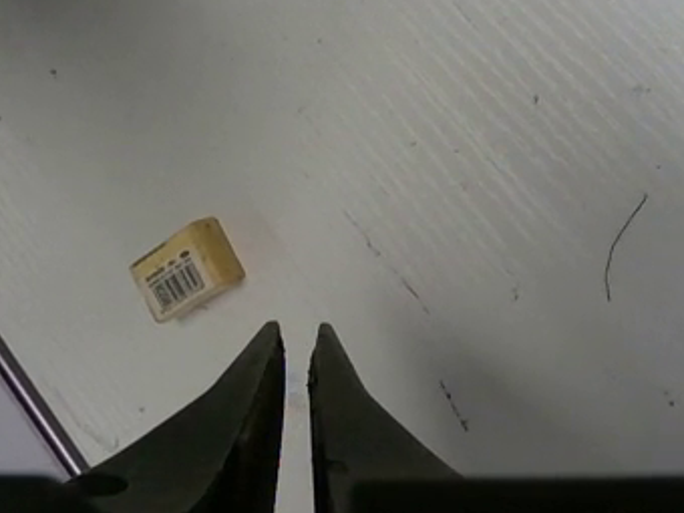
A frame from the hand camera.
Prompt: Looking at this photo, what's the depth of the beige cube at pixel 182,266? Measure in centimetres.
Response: 24.9

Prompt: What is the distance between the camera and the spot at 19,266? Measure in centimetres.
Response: 30.3

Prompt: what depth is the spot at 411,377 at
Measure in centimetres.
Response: 23.3

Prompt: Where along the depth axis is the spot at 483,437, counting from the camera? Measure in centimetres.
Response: 22.6

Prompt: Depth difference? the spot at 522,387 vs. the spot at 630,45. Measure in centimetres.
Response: 2.9

